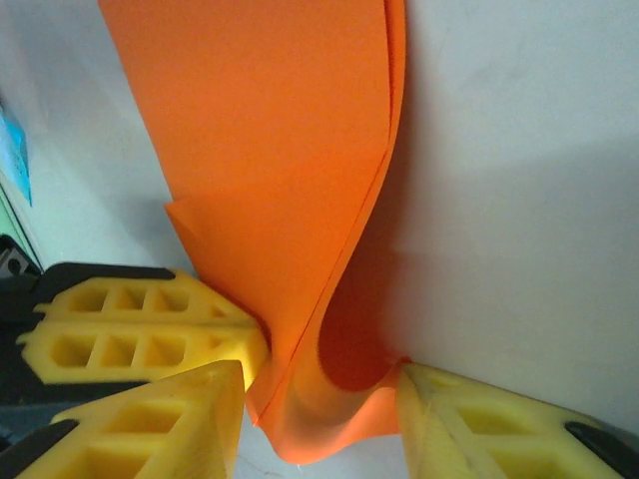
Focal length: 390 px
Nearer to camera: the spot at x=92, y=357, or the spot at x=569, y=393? The spot at x=569, y=393 is closer to the camera.
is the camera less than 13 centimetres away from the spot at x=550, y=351 yes
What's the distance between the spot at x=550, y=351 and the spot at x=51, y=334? Roughly 12.1 centimetres in a straight line.
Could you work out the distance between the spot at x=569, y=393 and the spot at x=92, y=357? I get 11.1 centimetres.
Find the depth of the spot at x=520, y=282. The camera is 6.7 centimetres from the spot at x=520, y=282.
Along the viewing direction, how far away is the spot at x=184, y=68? Close to 11.0 centimetres.
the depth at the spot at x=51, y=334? It's 10.7 centimetres away.
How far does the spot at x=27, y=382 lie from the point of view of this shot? That's 9.6 centimetres.
